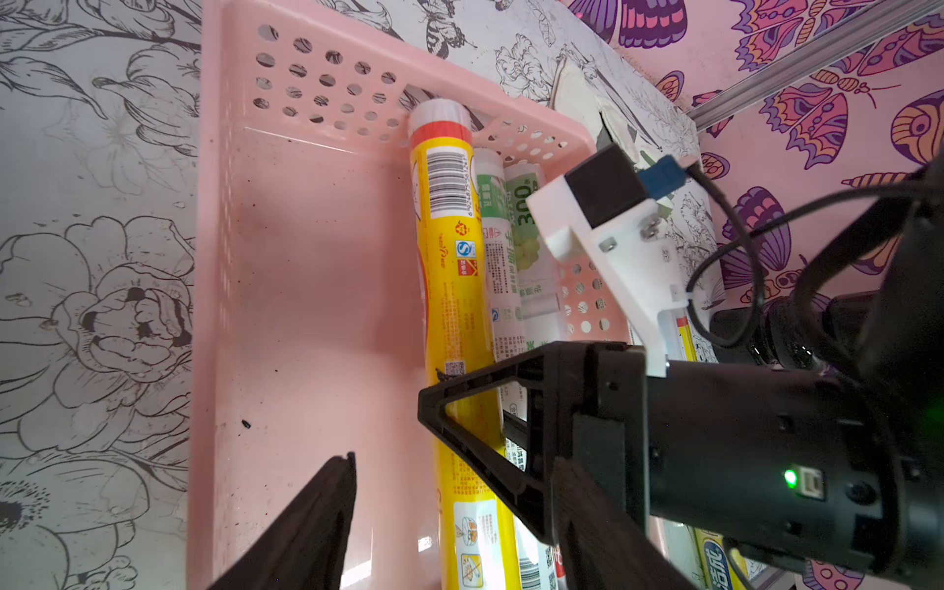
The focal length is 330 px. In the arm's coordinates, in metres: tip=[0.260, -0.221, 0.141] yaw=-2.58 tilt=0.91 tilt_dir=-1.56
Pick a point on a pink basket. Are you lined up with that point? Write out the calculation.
Pink basket: pixel (306, 306)
Where the gripper would land, going straight down: (337, 431)
Error right in the picture: about -0.025 m
Error up in the picture: about 0.069 m
Picture right, in the arm's axes = (cos(yaw), sin(yaw)) = (cos(-2.58), sin(-2.58)) = (-0.846, -0.533)
Picture up, in the arm's axes = (-sin(yaw), cos(yaw)) = (0.533, -0.846)
Move = error right * picture right + error up * picture up = -0.025 * (-0.846, -0.533) + 0.069 * (0.533, -0.846) = (0.058, -0.045) m
New position = tip + move = (0.260, -0.221) + (0.058, -0.045) = (0.318, -0.266) m
Length of the move = sqrt(0.058^2 + (-0.045)^2) = 0.073 m
Lined up (within 0.02 m)? 0.073 >= 0.02, so no
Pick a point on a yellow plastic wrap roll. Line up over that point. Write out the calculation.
Yellow plastic wrap roll: pixel (448, 286)
Where the gripper would land, going straight down: (337, 431)
Error right in the picture: about 0.031 m
Error up in the picture: about 0.072 m
Picture right, in the arm's axes = (cos(yaw), sin(yaw)) = (cos(-2.58), sin(-2.58)) = (-0.846, -0.533)
Picture up, in the arm's axes = (-sin(yaw), cos(yaw)) = (0.533, -0.846)
Move = error right * picture right + error up * picture up = 0.031 * (-0.846, -0.533) + 0.072 * (0.533, -0.846) = (0.012, -0.077) m
New position = tip + move = (0.260, -0.221) + (0.012, -0.077) = (0.272, -0.298) m
Length of the move = sqrt(0.012^2 + (-0.077)^2) = 0.078 m
Lined up to begin with (within 0.02 m)? 0.078 >= 0.02, so no
